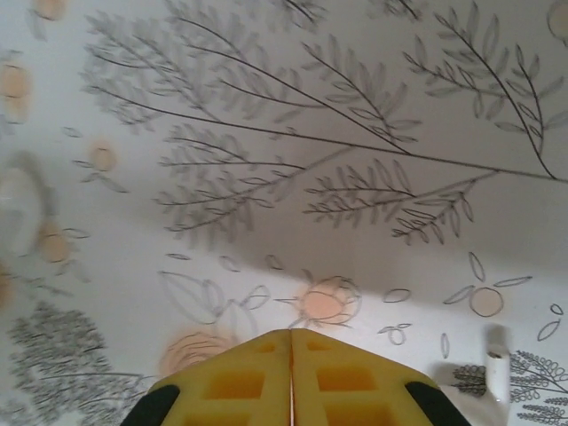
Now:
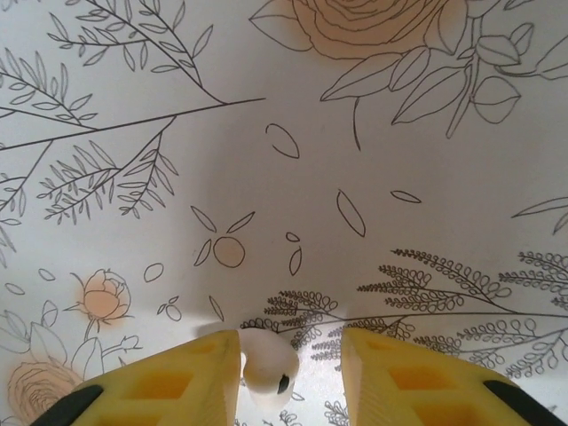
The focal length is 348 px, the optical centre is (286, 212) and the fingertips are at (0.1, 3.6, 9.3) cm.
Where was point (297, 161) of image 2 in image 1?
out of view
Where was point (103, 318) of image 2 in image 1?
[316, 319]
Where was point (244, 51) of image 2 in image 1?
out of view
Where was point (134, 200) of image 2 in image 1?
[413, 227]
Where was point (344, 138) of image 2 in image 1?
out of view
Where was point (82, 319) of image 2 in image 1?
[292, 313]
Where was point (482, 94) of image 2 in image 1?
out of view
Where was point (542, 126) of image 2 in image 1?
out of view
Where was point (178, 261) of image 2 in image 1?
[429, 294]
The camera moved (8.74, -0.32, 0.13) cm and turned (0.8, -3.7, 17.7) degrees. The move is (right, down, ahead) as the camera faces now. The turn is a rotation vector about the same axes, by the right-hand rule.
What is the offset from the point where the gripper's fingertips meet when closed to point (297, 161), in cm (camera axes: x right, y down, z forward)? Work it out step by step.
Same point in image 1: out of view, so can't triangulate
Depth by eye ≈ 8.7 cm
Right of the camera = (x − centre x) × depth / focal length = (297 − 286) × 8.7 / 348 = 0.3 cm
Down from the camera = (y − centre y) × depth / focal length = (161 − 212) × 8.7 / 348 = -1.3 cm
From the fingertips = (right, down, depth) − fingertips = (0.3, -1.3, 8.7) − (0.1, 3.6, 9.3) = (0.2, -4.9, -0.6) cm
Between the fingers? no
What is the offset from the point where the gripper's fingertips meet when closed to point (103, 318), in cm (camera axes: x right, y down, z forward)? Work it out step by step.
Same point in image 1: (316, 319)
Lens distortion: small
Corrected for the turn = (316, 319) rotated by (-0.8, 3.7, -17.7) degrees = (371, 308)
Parallax in x = 371 − 103 = 268 px
Pixels from centre = 371 − 286 = 85 px
Depth = (focal length × move right − pixels from centre × move ahead) / parallax = (348 × 8.74 − 85 × 0.13) / 268 = (3041.52 − 11.05) / 268 = 3030.47 / 268 = 11.3 cm
Right of the camera = (x − centre x) × depth / focal length = (103 − 286) × 11.3 / 348 = -5.9 cm
Down from the camera = (y − centre y) × depth / focal length = (318 − 212) × 11.3 / 348 = 3.4 cm
From the fingertips = (right, down, depth) − fingertips = (-5.9, 3.4, 11.3) − (0.1, 3.6, 9.3) = (-6.0, -0.2, 2.0) cm
Between the fingers? no
